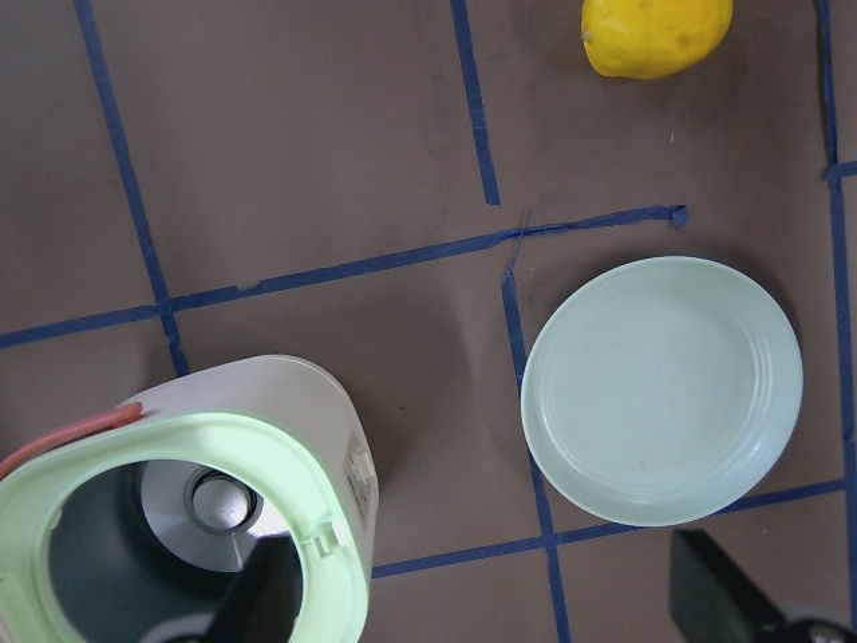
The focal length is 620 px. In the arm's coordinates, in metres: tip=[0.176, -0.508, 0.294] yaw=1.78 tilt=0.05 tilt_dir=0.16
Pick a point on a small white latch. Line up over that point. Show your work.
Small white latch: at (326, 539)
Where the gripper would land: (450, 344)
Offset right in the picture ≈ -0.064 m
Offset up in the picture ≈ -0.064 m
Picture right, in the arm's axes = (cos(yaw), sin(yaw)) = (cos(1.78), sin(1.78)) = (-0.208, 0.978)
Picture up, in the arm's axes = (-sin(yaw), cos(yaw)) = (-0.978, -0.208)
Move = offset right · picture right + offset up · picture up = -0.064 · (-0.208, 0.978) + (-0.064) · (-0.978, -0.208) = (0.076, -0.049) m
New position = tip + move = (0.176, -0.508) + (0.076, -0.049) = (0.252, -0.557) m
Length of the move = √(0.076² + (-0.049)²) = 0.090 m
Already lined up (within 0.02 m)? 0.090 ≥ 0.02, so no
